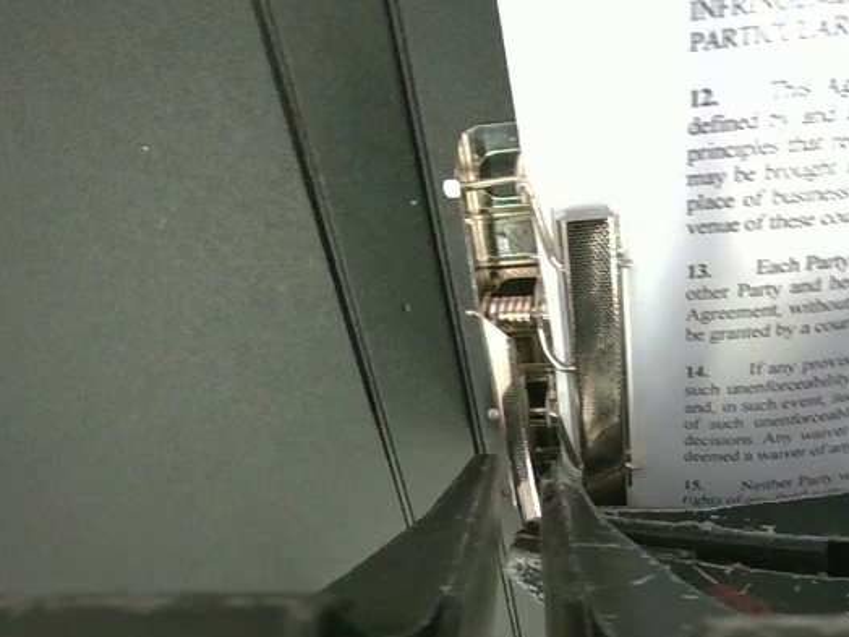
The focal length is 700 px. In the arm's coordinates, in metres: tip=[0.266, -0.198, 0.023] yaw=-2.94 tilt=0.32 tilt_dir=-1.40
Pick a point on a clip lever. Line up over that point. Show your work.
Clip lever: at (511, 391)
Spot straight below the gripper: (515, 464)
Gap right in the image ~ 0.000 m
Gap up in the image ~ 0.018 m
Image right, in the arm's axes = (cos(yaw), sin(yaw)) = (cos(-2.94), sin(-2.94)) = (-0.980, -0.200)
Image up, in the arm's axes = (-sin(yaw), cos(yaw)) = (0.200, -0.980)
Move = gap right * image right + gap up * image up = 0.000 * (-0.980, -0.200) + 0.018 * (0.200, -0.980) = (0.004, -0.018) m
New position = tip + move = (0.266, -0.198) + (0.004, -0.018) = (0.270, -0.216) m
Length of the move = sqrt(0.004**2 + (-0.018)**2) = 0.018 m
Lined up before moving (within 0.02 m)? 0.018 < 0.02, so yes
